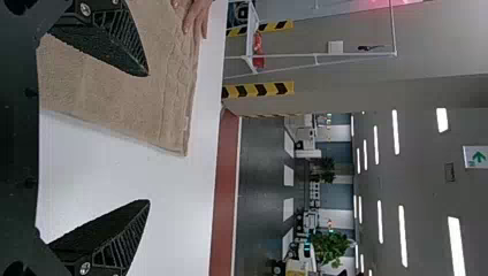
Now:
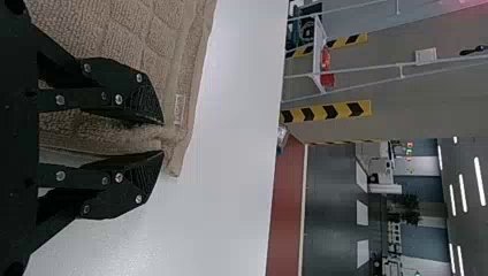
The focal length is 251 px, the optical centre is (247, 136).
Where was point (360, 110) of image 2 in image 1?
[285, 90]
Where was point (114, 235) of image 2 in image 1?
[148, 183]
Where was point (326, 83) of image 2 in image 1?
[257, 65]
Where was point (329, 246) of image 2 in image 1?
[260, 205]
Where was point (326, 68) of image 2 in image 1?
[257, 51]
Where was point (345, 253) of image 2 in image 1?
[273, 210]
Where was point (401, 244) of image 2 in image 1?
[319, 199]
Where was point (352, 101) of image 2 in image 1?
[279, 82]
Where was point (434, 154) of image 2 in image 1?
[348, 123]
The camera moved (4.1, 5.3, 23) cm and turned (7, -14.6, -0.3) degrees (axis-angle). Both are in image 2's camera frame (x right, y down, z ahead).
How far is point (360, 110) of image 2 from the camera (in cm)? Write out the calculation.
Same point in image 1: (285, 90)
Lens distortion: small
With the camera's turn undone = (285, 90) rotated by (-7, 14.6, 0.3) degrees = (354, 119)
Disparity in y = 119 - 110 = 9 px, too small to triangulate
Estimated depth ≈ 191.8 cm
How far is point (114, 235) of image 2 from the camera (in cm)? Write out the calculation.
Same point in image 1: (148, 183)
Lens distortion: small
With the camera's turn undone = (148, 183) rotated by (-7, 14.6, 0.3) degrees = (214, 211)
Disparity in x = 214 - 114 = 100 px
Pixels from centre = 214 - 247 = -33 px
Depth = (focal length · move right - pixels from centre · move ahead) / disparity = (251 · 4.1 - (-33) · 23) / 100 = (1029.1 - (-759)) / 100 = 1788.1 / 100 = 17.9 cm
